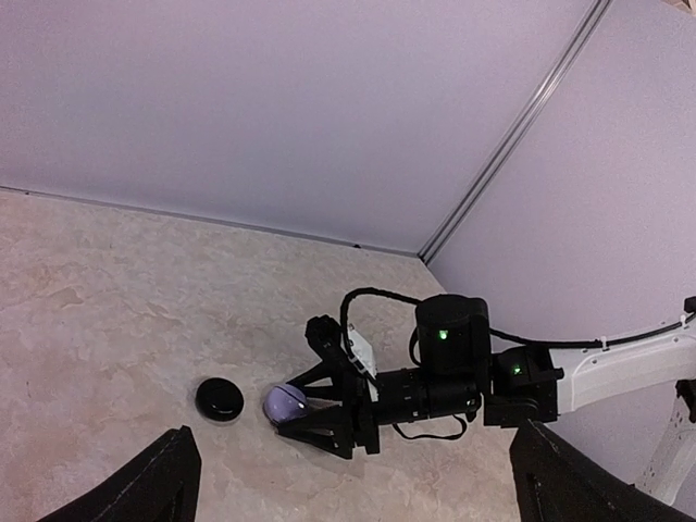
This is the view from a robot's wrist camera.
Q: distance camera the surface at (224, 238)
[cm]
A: 60
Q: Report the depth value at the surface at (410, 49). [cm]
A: 60
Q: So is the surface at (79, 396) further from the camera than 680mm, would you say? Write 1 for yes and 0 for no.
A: 0
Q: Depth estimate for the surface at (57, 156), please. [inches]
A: 17
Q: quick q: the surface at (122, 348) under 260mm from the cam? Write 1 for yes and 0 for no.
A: 0
